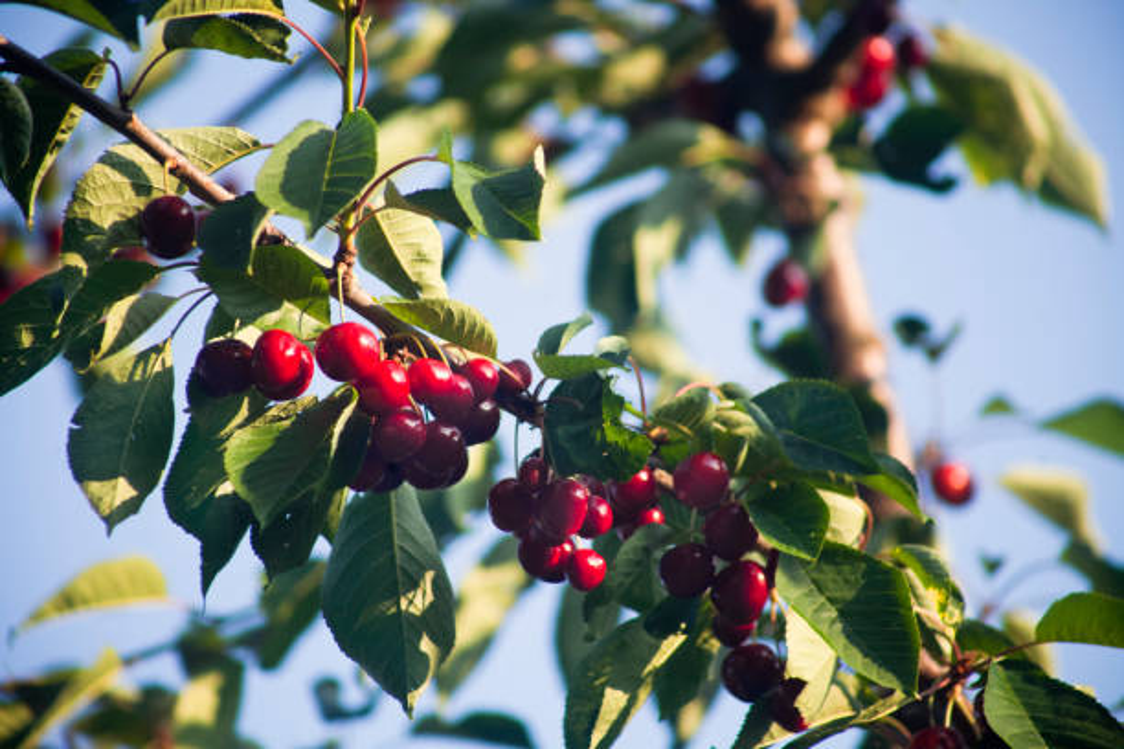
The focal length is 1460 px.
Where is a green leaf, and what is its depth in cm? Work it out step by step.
Pixel: (390, 593)
Edge pixels: (373, 494), (408, 713)
Size in the image = sqrt((408 - 373)^2 + (713 - 494)^2) = 222 px
Physical size ≈ 6.8 cm
Distance = focal length * physical size / size in the image = 1460 * 6.8 / 222 = 44.7 cm
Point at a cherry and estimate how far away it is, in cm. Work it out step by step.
Pixel: (281, 366)
Edge pixels: (272, 329), (289, 399)
Size in the image = sqrt((289 - 272)^2 + (399 - 329)^2) = 72 px
Physical size ≈ 2.1 cm
Distance = focal length * physical size / size in the image = 1460 * 2.1 / 72 = 42.6 cm
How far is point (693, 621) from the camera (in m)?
0.48
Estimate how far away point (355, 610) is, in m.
0.45
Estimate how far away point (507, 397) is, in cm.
46.4
